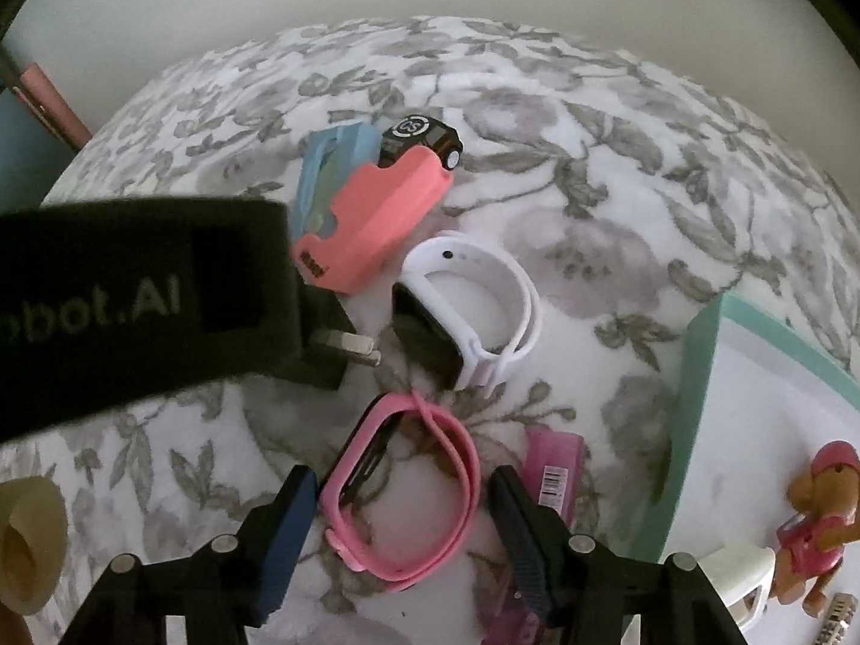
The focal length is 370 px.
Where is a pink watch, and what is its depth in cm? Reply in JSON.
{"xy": [365, 446], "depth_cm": 11.6}
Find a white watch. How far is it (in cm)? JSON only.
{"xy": [435, 335], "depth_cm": 11.4}
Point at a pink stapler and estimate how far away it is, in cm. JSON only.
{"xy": [555, 454], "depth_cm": 11.2}
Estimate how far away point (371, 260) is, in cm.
13.8
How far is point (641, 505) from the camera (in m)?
0.108
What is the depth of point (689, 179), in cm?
13.7
